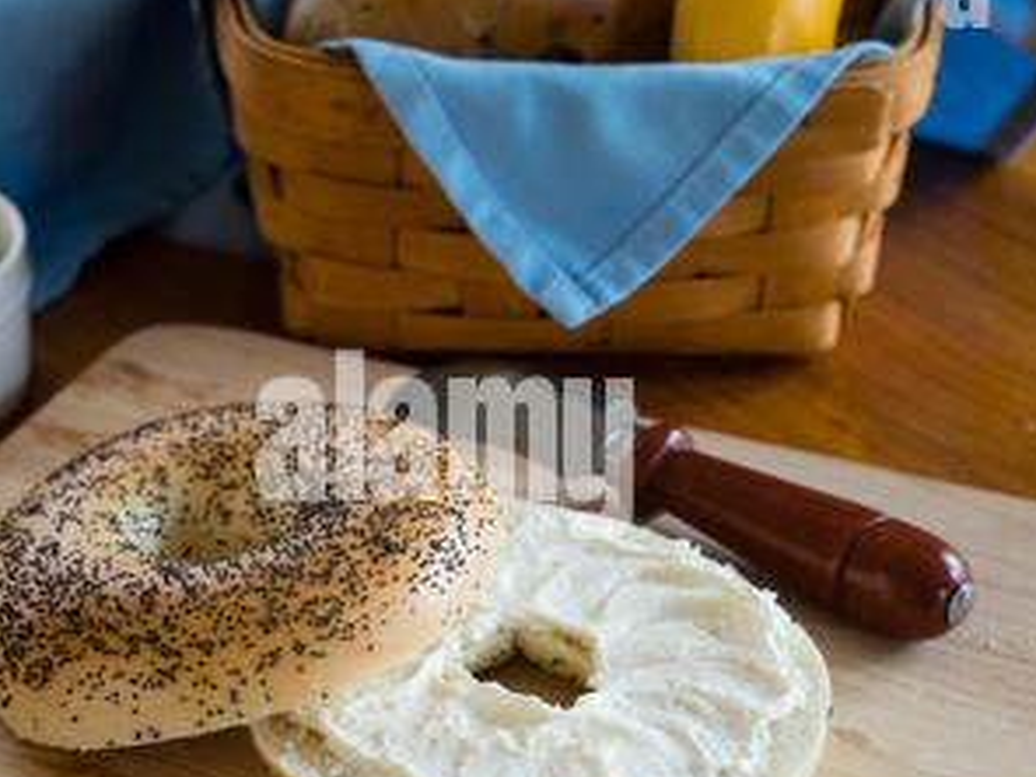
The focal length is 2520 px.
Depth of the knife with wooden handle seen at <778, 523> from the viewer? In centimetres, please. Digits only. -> 60.3
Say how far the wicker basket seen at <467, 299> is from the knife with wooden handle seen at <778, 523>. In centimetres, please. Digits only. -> 11.9
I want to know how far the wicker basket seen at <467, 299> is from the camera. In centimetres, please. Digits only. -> 67.6
